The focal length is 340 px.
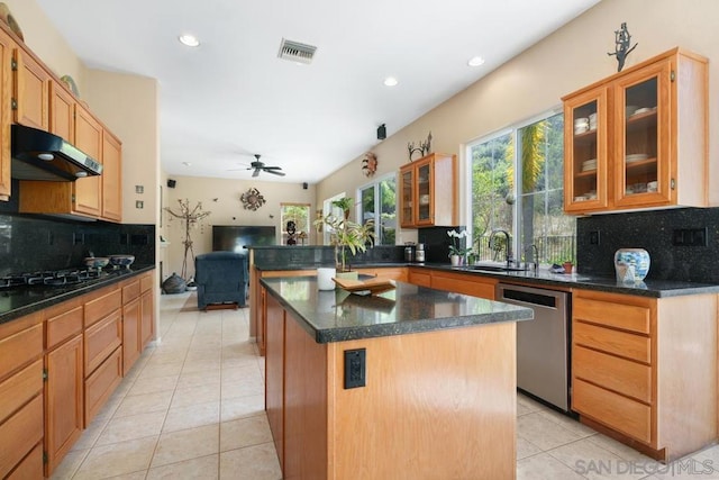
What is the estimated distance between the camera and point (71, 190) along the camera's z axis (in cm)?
245

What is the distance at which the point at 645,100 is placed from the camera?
205cm

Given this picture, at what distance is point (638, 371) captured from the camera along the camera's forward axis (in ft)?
5.96

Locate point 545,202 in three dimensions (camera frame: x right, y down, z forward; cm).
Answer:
(167, -33, 311)

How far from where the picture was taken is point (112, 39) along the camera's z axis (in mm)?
2941

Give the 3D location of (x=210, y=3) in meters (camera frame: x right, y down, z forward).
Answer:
(-1.07, -1.70, 2.49)

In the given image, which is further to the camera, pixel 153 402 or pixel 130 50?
pixel 130 50

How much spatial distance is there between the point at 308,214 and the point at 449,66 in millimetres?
6958

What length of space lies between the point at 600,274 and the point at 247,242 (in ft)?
25.9

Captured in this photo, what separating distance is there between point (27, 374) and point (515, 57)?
401 cm

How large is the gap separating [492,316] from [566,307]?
1389 millimetres

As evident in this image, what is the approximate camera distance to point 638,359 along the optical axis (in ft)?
5.94

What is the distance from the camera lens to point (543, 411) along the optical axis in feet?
7.66

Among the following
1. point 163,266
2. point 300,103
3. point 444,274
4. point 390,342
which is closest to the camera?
point 390,342

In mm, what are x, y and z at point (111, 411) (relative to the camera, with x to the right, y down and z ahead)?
(-1690, 1173, 2354)

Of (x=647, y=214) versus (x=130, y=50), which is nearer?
(x=647, y=214)

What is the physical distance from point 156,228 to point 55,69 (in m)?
1.61

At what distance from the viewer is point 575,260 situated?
2766mm

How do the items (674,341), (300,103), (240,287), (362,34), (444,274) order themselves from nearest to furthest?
(674,341), (362,34), (444,274), (300,103), (240,287)

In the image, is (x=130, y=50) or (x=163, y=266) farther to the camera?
(x=163, y=266)

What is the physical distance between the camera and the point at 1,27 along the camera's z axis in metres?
1.62

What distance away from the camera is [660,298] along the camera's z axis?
5.66 feet

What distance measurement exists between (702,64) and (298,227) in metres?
8.69
